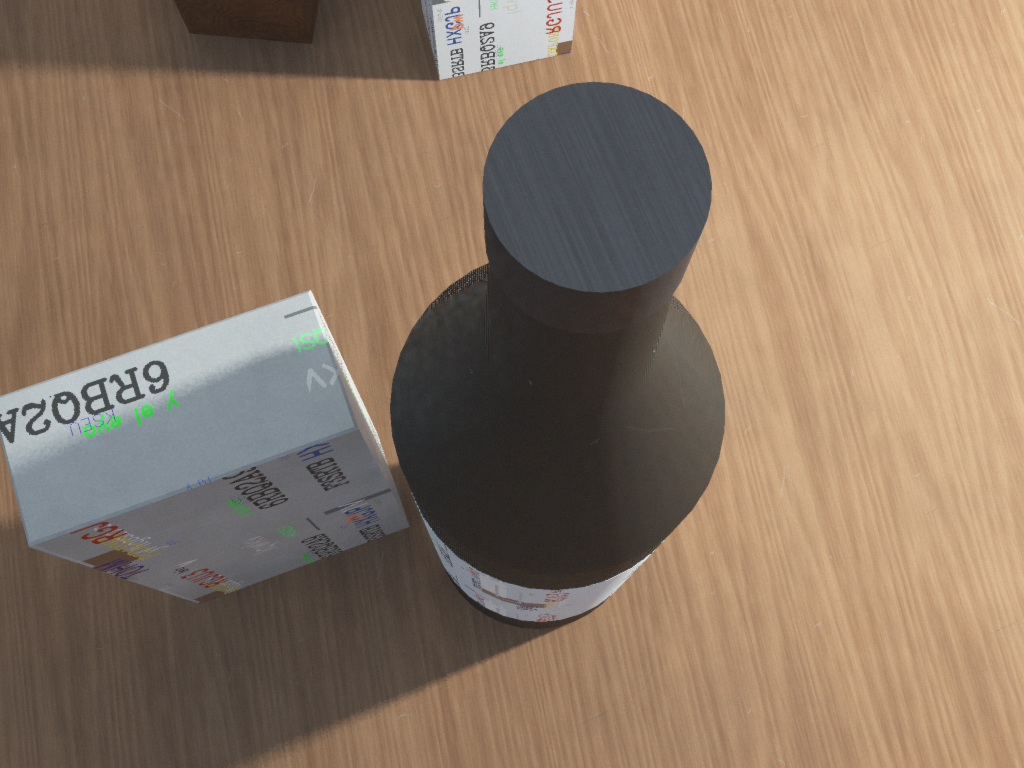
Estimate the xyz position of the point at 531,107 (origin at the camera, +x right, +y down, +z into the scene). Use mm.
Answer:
(3, -37, 154)

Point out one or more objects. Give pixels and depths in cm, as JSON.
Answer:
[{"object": "bottle", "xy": [565, 362], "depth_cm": 17.9}]

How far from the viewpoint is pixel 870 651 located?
42.9cm

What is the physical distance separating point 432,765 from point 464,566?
14.9 centimetres

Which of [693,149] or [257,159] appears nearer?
[693,149]

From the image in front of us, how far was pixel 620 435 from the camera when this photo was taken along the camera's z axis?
0.708ft

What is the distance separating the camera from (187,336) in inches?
11.44

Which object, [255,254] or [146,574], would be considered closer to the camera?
[146,574]

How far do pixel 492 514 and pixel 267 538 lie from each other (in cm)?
14.9

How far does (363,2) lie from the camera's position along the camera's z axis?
502mm

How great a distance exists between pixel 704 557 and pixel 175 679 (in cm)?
20.2

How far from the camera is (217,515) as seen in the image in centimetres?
31.5

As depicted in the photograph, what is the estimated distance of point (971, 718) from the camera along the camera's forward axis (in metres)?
0.423

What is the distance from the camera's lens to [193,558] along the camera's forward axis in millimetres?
355

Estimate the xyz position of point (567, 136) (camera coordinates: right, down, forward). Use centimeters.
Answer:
(0.7, -3.3, 15.3)

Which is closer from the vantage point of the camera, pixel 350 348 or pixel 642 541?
pixel 642 541

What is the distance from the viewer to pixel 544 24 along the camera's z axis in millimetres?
470

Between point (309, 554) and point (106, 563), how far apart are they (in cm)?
10.6
